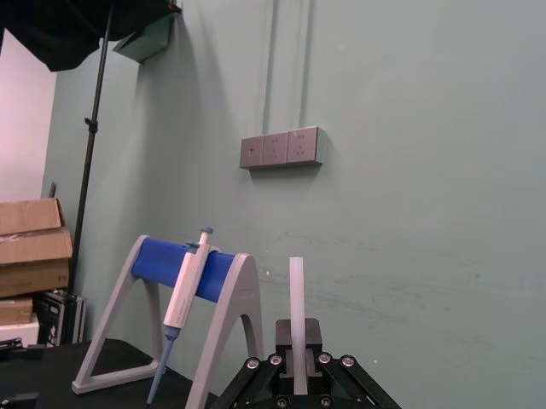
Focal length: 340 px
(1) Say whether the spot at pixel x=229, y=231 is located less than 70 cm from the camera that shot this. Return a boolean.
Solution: False
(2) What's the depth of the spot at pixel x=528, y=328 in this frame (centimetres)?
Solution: Maybe 54.4 cm.
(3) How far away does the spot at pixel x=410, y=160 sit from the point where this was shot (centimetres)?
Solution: The camera is 70.0 cm from the spot at pixel x=410, y=160.
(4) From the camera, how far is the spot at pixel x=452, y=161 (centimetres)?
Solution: It's 64.8 cm away.
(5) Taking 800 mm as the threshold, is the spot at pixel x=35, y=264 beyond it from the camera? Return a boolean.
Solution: True
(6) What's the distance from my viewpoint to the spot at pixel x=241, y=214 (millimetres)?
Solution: Depth: 1007 mm.
